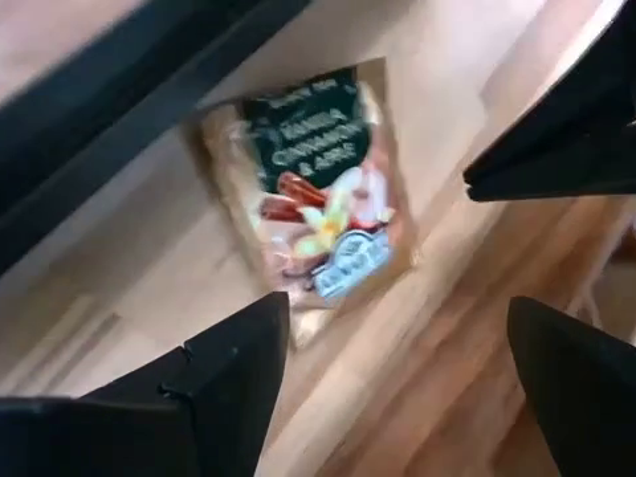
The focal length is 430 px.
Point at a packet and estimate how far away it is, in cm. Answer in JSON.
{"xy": [301, 141], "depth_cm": 12.5}
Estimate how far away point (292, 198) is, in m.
0.13
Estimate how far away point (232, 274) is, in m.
0.12
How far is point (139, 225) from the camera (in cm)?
10.4
